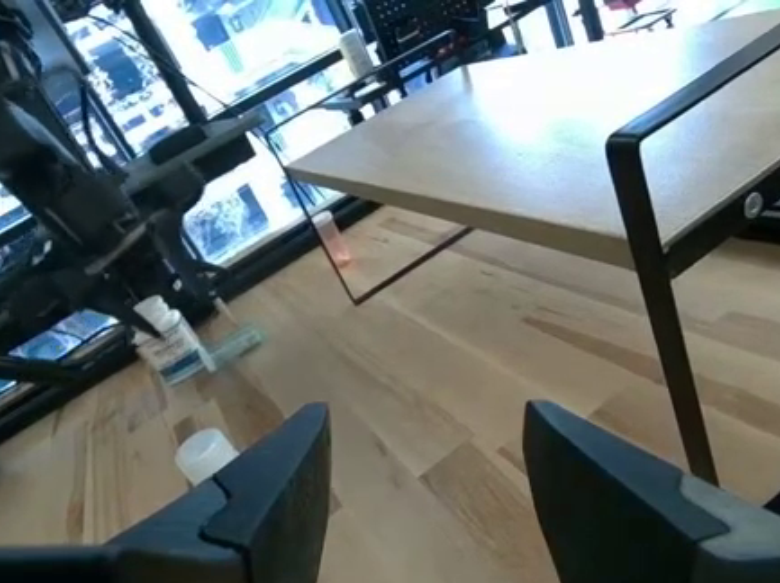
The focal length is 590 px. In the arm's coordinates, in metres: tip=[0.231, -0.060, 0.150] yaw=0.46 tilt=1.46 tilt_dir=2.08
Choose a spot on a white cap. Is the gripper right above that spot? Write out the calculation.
White cap: pixel (208, 450)
Spot straight below the gripper: below the image
Gap right in the image ≈ -0.172 m
Gap up in the image ≈ 0.187 m
Image right, in the arm's axes = (cos(yaw), sin(yaw)) = (cos(0.46), sin(0.46)) = (0.896, 0.444)
Image up, in the arm's axes = (-sin(yaw), cos(yaw)) = (-0.444, 0.896)
Move = gap right × image right + gap up × image up = -0.172 × (0.896, 0.444) + 0.187 × (-0.444, 0.896) = (-0.237, 0.091) m
Target = tip + move = (0.231, -0.060) + (-0.237, 0.091) = (-0.006, 0.031) m
Length of the move = √((-0.237)² + 0.091²) = 0.254 m
Lined up (within 0.02 m)? 0.254 ≥ 0.02, so no
